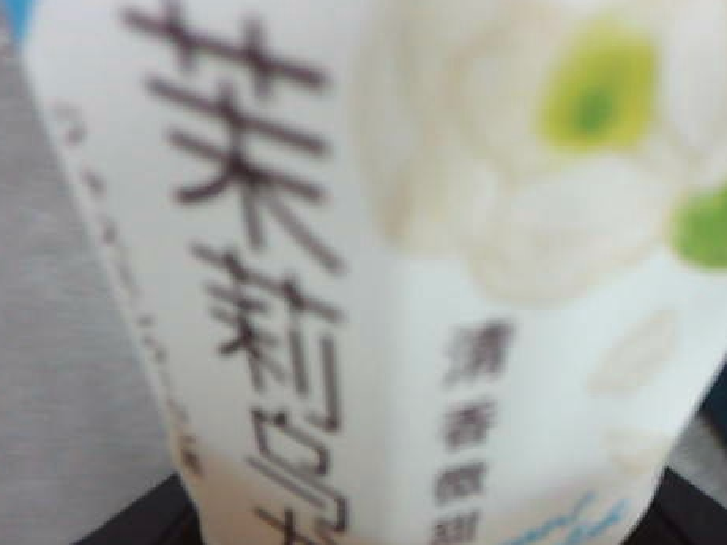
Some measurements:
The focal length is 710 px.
How far away from the viewer does the point at column 40, row 233 sit?
[A] 625 mm
[B] 207 mm
[C] 433 mm
[D] 299 mm
Answer: [D] 299 mm
Check whether the distance from the camera to the white-labelled bottle at pixel column 442, row 274 exceeds 70 mm.
[A] Yes
[B] No
Answer: [B] No
Could you estimate how far the point at column 305, row 370 is from the camera?
[A] 84 mm
[B] 53 mm
Answer: [B] 53 mm
